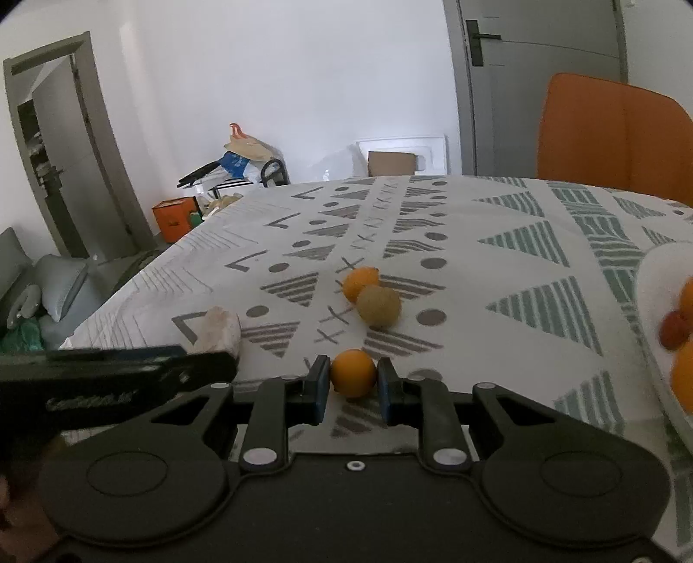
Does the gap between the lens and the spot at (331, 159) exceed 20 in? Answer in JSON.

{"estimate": true}

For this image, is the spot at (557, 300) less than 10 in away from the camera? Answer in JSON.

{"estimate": true}

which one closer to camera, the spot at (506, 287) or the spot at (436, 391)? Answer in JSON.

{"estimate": "spot at (436, 391)"}

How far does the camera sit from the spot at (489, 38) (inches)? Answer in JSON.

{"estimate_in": 40.7}

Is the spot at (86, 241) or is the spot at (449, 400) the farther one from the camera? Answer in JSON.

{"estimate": "spot at (86, 241)"}

